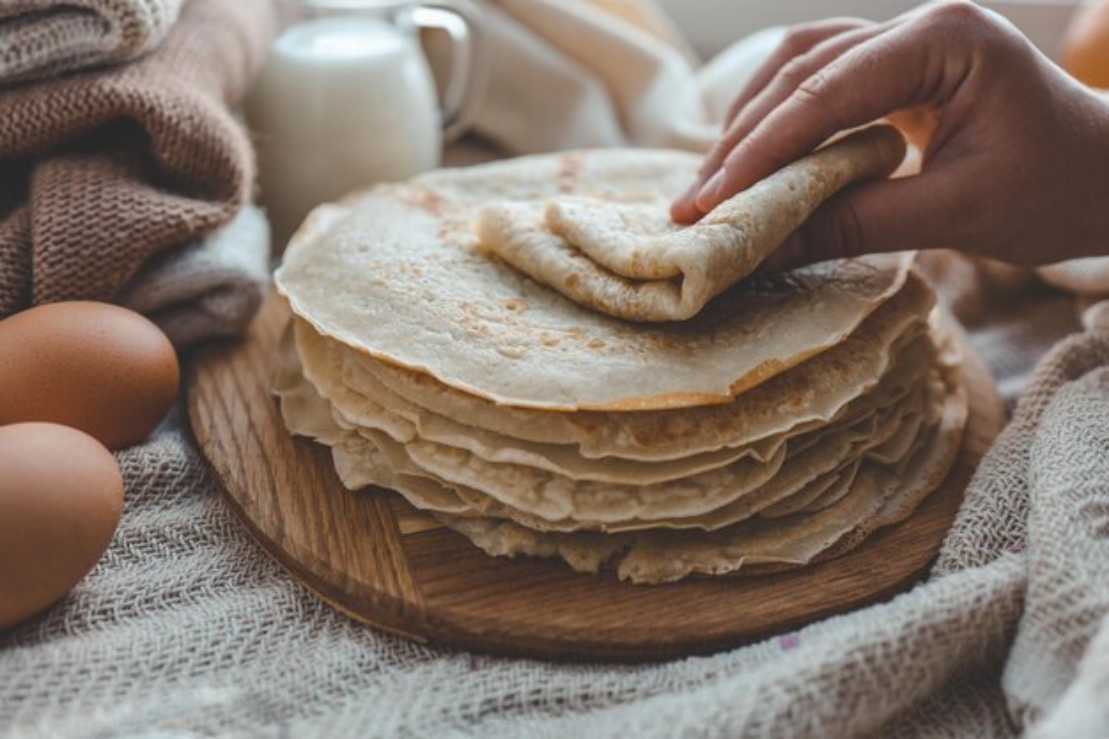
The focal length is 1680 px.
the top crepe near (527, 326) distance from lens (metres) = 0.49
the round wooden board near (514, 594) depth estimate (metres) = 0.47
